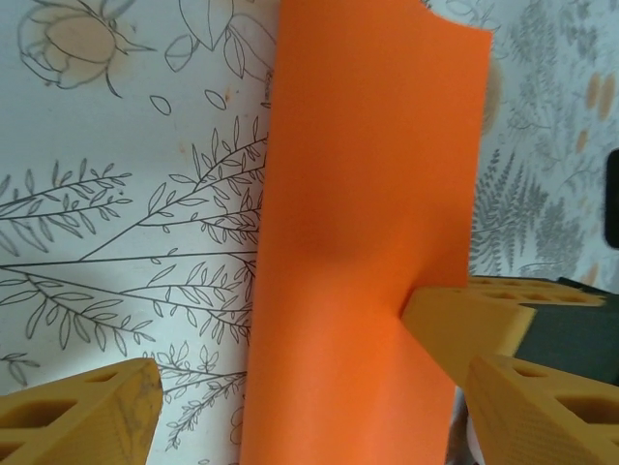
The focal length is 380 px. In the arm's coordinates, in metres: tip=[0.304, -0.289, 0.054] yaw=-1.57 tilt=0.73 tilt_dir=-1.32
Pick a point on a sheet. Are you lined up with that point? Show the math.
Sheet: at (359, 242)
Going straight down, the gripper lands at: (226, 312)
Offset right in the image: about 0.034 m
Offset up in the image: about 0.023 m
Image right, in the arm's axes = (cos(yaw), sin(yaw)) = (cos(-1.57), sin(-1.57)) = (0.001, -1.000)
Image up, in the arm's axes = (-sin(yaw), cos(yaw)) = (1.000, 0.001)
Move = offset right * image right + offset up * image up = 0.034 * (0.001, -1.000) + 0.023 * (1.000, 0.001) = (0.023, -0.034) m
Goal = tip + move = (0.304, -0.289) + (0.023, -0.034) = (0.327, -0.323) m
Length of the move = sqrt(0.023^2 + (-0.034)^2) = 0.041 m
Lined up (within 0.02 m)? 0.041 >= 0.02, so no
